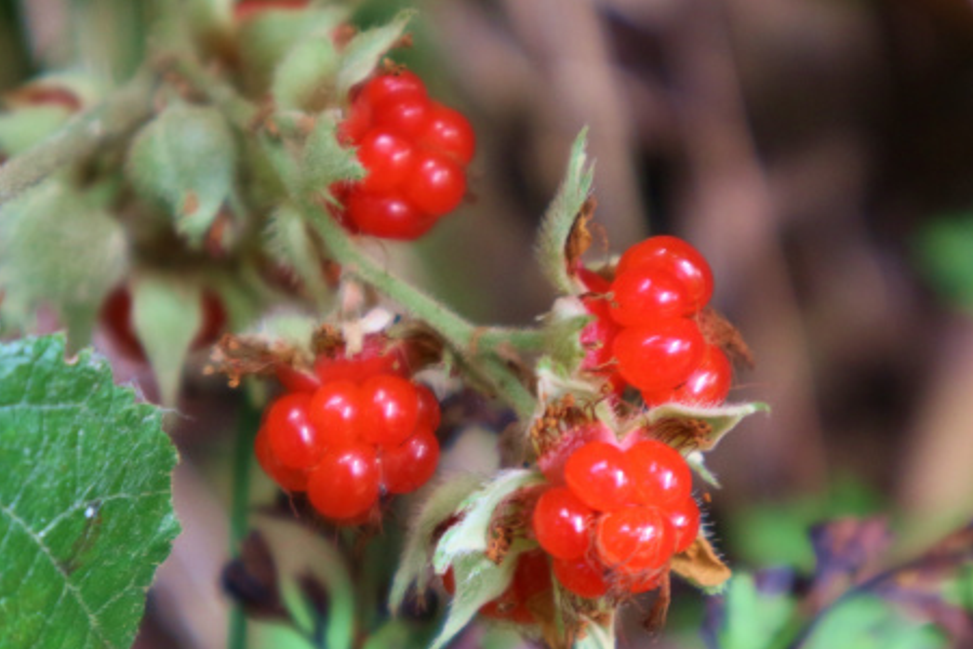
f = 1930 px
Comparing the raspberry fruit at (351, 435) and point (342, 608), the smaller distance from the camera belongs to the raspberry fruit at (351, 435).
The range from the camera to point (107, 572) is 0.120 m.
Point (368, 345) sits 0.122 m from the camera.
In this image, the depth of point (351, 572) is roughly 0.140 m.
